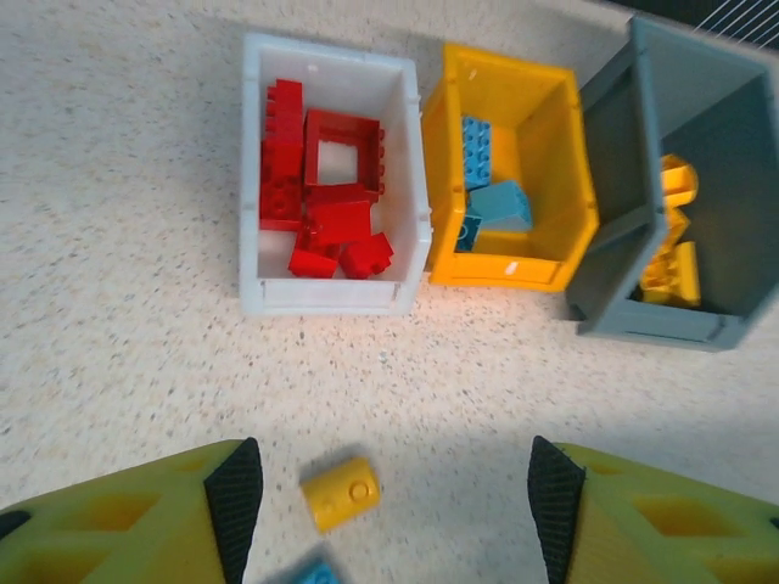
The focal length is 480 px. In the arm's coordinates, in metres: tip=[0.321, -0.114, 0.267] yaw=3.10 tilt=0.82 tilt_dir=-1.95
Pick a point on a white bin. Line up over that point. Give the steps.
White bin: pixel (330, 296)
Going straight down, the gripper lands at: (273, 440)
Gap right in the image ≈ 0.028 m
Gap up in the image ≈ 0.095 m
Image right, in the arm's axes = (cos(yaw), sin(yaw)) = (cos(3.10), sin(3.10)) = (-0.999, 0.042)
Image up, in the arm's axes = (-sin(yaw), cos(yaw)) = (-0.042, -0.999)
Move = gap right * image right + gap up * image up = 0.028 * (-0.999, 0.042) + 0.095 * (-0.042, -0.999) = (-0.032, -0.094) m
Goal = tip + move = (0.321, -0.114) + (-0.032, -0.094) = (0.289, -0.208) m
Distance to move = sqrt((-0.032)^2 + (-0.094)^2) = 0.099 m
Lined up before moving (within 0.02 m)? 0.099 >= 0.02, so no
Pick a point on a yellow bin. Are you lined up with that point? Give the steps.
Yellow bin: pixel (499, 271)
Going straight down, the gripper lands at: (273, 440)
Gap right in the image ≈ 0.160 m
Gap up in the image ≈ 0.127 m
Image right, in the arm's axes = (cos(yaw), sin(yaw)) = (cos(3.10), sin(3.10)) = (-0.999, 0.042)
Image up, in the arm's axes = (-sin(yaw), cos(yaw)) = (-0.042, -0.999)
Move = gap right * image right + gap up * image up = 0.160 * (-0.999, 0.042) + 0.127 * (-0.042, -0.999) = (-0.165, -0.120) m
Goal = tip + move = (0.321, -0.114) + (-0.165, -0.120) = (0.156, -0.234) m
Distance to move = sqrt((-0.165)^2 + (-0.120)^2) = 0.204 m
Lined up (within 0.02 m)? 0.204 >= 0.02, so no
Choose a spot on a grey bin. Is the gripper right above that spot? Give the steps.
Grey bin: pixel (645, 321)
Going straight down, the gripper lands at: (273, 440)
Gap right in the image ≈ 0.280 m
Gap up in the image ≈ 0.092 m
Image right, in the arm's axes = (cos(yaw), sin(yaw)) = (cos(3.10), sin(3.10)) = (-0.999, 0.042)
Image up, in the arm's axes = (-sin(yaw), cos(yaw)) = (-0.042, -0.999)
Move = gap right * image right + gap up * image up = 0.280 * (-0.999, 0.042) + 0.092 * (-0.042, -0.999) = (-0.284, -0.080) m
Goal = tip + move = (0.321, -0.114) + (-0.284, -0.080) = (0.037, -0.194) m
Distance to move = sqrt((-0.284)^2 + (-0.080)^2) = 0.295 m
Lined up (within 0.02 m)? 0.295 >= 0.02, so no
